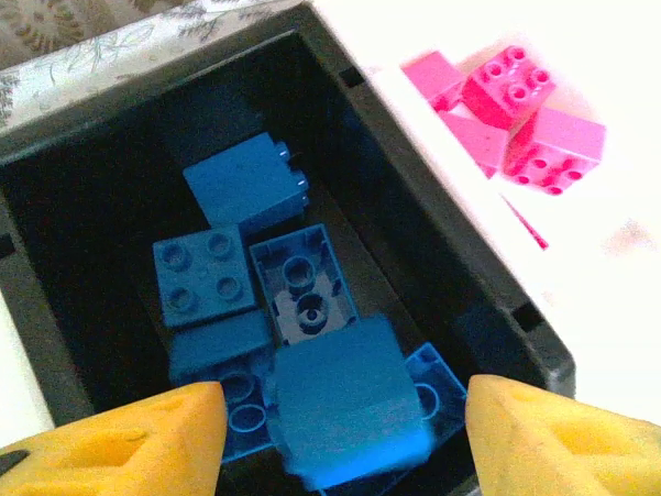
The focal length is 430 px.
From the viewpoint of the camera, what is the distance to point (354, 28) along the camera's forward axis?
0.465ft

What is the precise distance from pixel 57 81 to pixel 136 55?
0.042 metres

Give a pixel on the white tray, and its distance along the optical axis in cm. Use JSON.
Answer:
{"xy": [642, 244], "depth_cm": 20.2}

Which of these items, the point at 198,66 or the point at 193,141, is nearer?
the point at 198,66

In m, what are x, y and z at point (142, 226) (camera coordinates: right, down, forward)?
(-0.081, -0.010, 0.186)

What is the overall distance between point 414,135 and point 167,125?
83 mm

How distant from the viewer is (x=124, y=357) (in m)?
0.137

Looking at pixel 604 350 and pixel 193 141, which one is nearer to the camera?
pixel 193 141

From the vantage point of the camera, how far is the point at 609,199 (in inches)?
8.22

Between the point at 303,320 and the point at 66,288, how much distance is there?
0.258 ft

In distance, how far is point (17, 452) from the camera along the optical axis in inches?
2.58

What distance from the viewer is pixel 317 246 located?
7.02 inches

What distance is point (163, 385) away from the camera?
0.156 meters

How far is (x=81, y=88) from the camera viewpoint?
0.732 ft

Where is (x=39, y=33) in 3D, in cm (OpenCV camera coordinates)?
(-15.9, -11.7, 23.3)

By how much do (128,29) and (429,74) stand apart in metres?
0.168

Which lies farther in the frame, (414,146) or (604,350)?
(604,350)

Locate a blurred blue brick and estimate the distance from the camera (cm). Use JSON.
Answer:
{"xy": [340, 401], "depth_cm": 12.1}

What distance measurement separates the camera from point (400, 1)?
0.510ft
